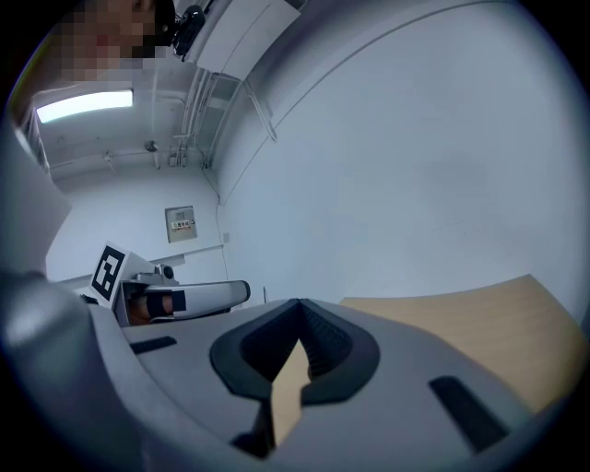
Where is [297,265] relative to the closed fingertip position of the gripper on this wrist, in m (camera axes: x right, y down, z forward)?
(0.007, 0.183, 0.947)

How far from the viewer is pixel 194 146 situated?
5.385 ft

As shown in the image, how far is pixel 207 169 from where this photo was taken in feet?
7.109

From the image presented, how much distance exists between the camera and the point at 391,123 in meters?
0.451

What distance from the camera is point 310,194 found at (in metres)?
0.852

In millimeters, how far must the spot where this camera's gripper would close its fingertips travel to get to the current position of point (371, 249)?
661

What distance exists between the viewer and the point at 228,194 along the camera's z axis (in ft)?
5.925

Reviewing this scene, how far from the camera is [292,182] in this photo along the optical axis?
934 millimetres

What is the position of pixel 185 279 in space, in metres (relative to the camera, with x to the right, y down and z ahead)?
(-1.668, 0.669, 1.715)

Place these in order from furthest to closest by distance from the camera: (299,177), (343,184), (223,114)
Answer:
(223,114), (299,177), (343,184)

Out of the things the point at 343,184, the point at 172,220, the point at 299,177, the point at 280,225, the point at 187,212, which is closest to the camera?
the point at 343,184

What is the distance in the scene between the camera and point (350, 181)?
2.164 ft

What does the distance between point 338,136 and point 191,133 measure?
2072mm

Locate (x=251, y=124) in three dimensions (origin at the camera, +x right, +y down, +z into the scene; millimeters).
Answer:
(-471, -1129, 1175)

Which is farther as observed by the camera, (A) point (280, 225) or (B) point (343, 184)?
(A) point (280, 225)

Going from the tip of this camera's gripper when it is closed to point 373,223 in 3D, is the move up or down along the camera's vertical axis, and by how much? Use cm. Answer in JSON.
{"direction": "up", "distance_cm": 10.9}

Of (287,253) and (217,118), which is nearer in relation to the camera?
(287,253)

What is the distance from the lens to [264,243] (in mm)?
1327

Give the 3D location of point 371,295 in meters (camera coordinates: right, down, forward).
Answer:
(0.405, 0.332, 0.681)

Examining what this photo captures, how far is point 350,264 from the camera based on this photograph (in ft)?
2.443

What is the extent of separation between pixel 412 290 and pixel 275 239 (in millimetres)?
1017

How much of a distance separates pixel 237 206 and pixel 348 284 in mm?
1502

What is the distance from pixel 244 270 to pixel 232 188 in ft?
3.600

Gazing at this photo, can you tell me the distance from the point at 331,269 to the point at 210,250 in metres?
1.972

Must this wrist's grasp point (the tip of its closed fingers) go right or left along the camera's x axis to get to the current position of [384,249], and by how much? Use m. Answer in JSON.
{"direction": "right", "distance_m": 0.424}

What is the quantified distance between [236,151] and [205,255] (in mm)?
1582

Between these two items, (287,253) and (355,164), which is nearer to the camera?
(355,164)
